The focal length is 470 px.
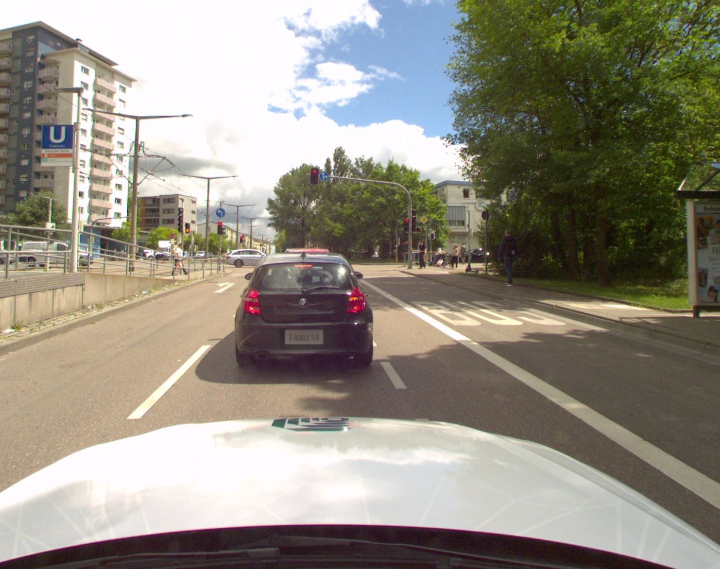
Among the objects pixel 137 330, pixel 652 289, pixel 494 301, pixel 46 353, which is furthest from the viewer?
pixel 652 289

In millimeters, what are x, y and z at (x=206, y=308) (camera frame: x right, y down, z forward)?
(-3814, 572, 11272)

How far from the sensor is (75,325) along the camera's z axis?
8.28 metres

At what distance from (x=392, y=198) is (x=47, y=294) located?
53920 mm

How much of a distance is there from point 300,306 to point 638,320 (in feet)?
21.5

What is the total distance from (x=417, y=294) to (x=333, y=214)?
5698 centimetres

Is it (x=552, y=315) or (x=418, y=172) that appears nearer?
(x=552, y=315)

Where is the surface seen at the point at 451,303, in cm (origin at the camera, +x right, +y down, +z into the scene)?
(225, 44, 1262)

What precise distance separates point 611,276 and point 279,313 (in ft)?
59.1

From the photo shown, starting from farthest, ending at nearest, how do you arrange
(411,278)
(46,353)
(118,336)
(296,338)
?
(411,278)
(118,336)
(46,353)
(296,338)

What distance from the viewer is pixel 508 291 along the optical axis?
1455cm

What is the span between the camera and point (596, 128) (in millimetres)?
15978

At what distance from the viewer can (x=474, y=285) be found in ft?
55.2

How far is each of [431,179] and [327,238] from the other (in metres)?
17.8

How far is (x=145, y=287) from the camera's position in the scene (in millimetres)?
13514

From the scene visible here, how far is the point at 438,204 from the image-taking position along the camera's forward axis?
197 feet

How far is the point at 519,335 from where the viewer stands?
27.0 ft

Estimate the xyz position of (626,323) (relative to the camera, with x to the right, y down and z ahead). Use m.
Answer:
(4.50, 0.62, 8.83)

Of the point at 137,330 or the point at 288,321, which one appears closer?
the point at 288,321

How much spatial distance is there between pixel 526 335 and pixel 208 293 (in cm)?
1019

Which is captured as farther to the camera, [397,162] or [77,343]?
[397,162]

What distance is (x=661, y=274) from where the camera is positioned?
18298 millimetres

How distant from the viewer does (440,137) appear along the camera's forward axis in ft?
54.6
